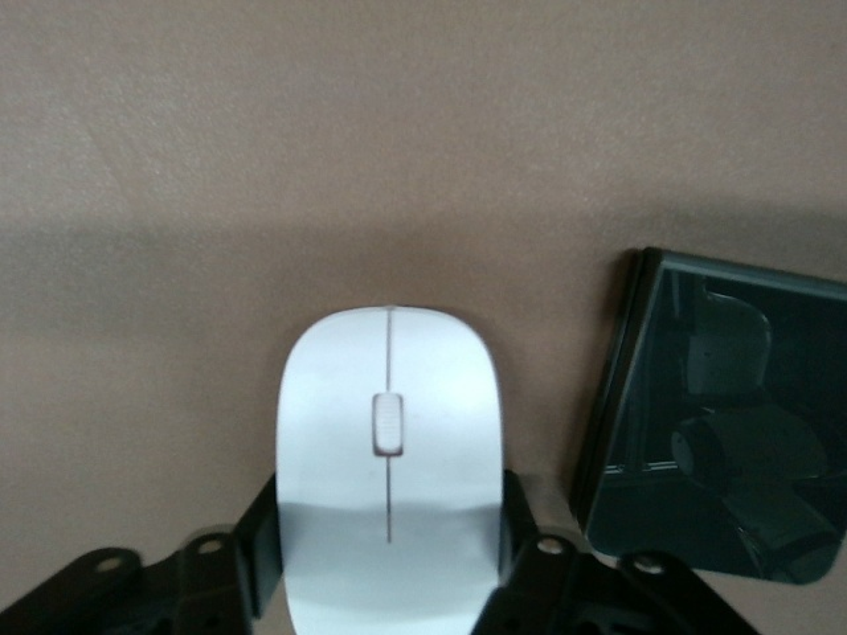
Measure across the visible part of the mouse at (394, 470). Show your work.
Physical size ~ 5.4 cm
Endpoints: (277, 470), (502, 470)
Apparent size = 502 - 277 = 225 px
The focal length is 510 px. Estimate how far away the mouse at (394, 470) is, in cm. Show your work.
Depth = focal length * physical size / apparent size = 510 * 5.4 / 225 = 12.2 cm
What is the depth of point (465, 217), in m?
0.13
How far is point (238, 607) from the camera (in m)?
0.09
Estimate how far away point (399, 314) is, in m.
0.12
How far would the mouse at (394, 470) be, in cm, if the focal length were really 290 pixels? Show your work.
Depth = focal length * physical size / apparent size = 290 * 5.4 / 225 = 7.0 cm
